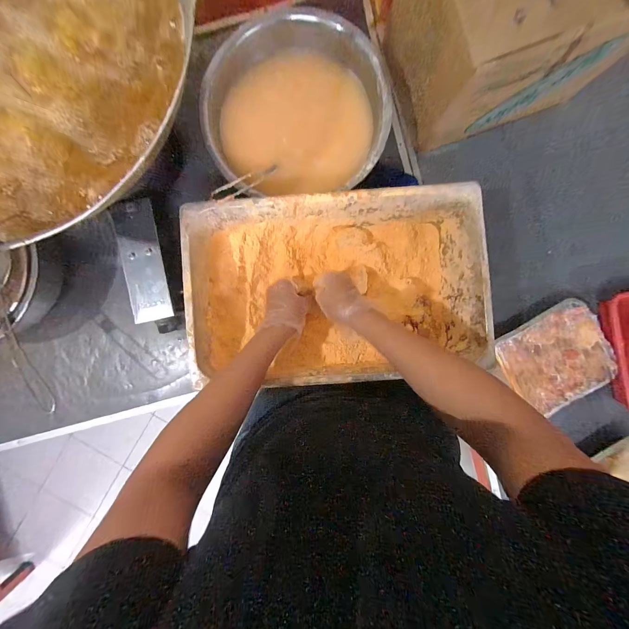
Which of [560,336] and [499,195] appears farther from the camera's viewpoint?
[499,195]

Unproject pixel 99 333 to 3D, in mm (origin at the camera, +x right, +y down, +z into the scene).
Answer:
(-482, 42, 633)

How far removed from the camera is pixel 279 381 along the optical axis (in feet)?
1.573

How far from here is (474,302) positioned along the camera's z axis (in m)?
0.512

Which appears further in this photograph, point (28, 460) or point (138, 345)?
point (28, 460)

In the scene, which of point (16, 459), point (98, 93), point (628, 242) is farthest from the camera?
point (16, 459)

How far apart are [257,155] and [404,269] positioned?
0.375m

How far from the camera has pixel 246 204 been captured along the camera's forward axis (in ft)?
1.608

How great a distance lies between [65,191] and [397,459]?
1.907ft

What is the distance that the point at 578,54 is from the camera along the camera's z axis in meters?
0.438

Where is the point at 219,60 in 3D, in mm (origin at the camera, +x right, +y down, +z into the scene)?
(-165, -443, 490)

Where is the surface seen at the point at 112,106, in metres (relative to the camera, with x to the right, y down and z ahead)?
(-0.266, -0.275, 0.372)

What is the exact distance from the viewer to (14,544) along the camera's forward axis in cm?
151.1

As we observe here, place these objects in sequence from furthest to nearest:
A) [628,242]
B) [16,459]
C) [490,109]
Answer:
1. [16,459]
2. [628,242]
3. [490,109]

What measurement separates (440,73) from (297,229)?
1.167ft

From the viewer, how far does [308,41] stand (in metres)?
0.514

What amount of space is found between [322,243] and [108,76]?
410 mm

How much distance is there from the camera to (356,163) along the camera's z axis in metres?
0.548

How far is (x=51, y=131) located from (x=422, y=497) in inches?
26.53

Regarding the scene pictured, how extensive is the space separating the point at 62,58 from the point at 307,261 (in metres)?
0.452

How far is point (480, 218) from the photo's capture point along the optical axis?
0.485 m

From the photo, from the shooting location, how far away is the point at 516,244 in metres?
0.659
